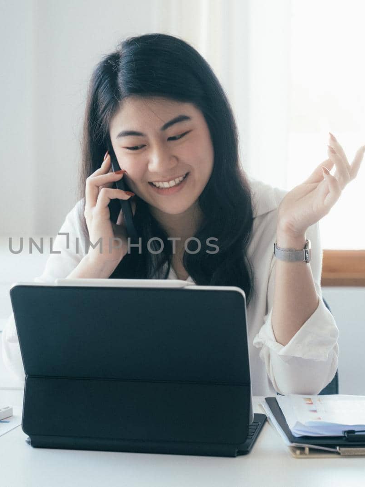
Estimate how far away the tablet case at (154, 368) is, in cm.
96.1
